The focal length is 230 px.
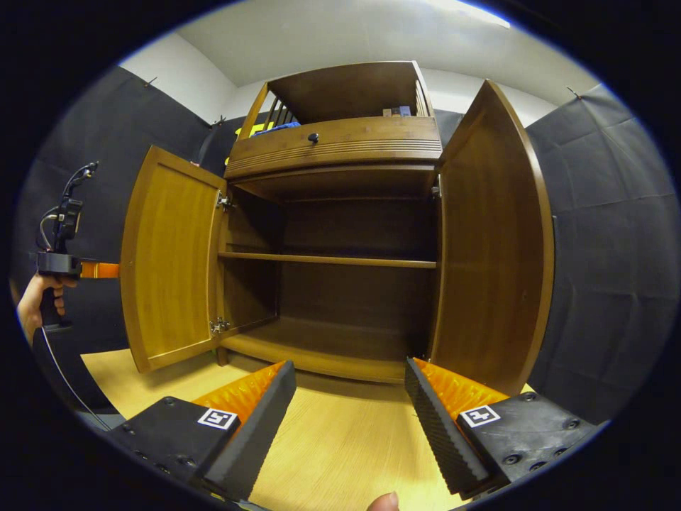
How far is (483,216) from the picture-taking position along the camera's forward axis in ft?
0.727

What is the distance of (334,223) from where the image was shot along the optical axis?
76.4cm

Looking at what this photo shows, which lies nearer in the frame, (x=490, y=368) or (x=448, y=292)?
(x=490, y=368)

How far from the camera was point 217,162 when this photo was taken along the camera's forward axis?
1091 millimetres

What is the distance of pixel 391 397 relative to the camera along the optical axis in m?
0.462

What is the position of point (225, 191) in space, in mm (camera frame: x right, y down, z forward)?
(-294, -186, 514)

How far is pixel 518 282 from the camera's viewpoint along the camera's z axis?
0.150m

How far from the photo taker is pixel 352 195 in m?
0.673

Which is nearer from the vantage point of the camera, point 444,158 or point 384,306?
point 444,158

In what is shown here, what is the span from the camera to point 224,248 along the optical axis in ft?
1.765

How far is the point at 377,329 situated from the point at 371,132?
27.52 inches

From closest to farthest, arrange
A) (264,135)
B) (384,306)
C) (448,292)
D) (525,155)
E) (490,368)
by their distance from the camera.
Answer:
(525,155), (490,368), (448,292), (264,135), (384,306)

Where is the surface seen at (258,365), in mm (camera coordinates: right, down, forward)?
(-258, 385, 601)

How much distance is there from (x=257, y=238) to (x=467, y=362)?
64.1 centimetres

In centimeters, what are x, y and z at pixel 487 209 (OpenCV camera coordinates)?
(16.2, -5.9, 21.0)

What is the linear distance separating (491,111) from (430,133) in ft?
1.018

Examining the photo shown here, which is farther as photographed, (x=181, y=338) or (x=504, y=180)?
(x=181, y=338)

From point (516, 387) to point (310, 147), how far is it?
616mm

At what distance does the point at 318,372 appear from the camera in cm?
48.1

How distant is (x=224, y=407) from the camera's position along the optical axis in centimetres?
7.6

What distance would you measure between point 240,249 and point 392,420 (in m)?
0.625

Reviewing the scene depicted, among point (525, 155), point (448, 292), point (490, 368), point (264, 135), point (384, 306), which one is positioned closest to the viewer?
point (525, 155)

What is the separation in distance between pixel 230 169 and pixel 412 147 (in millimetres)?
480
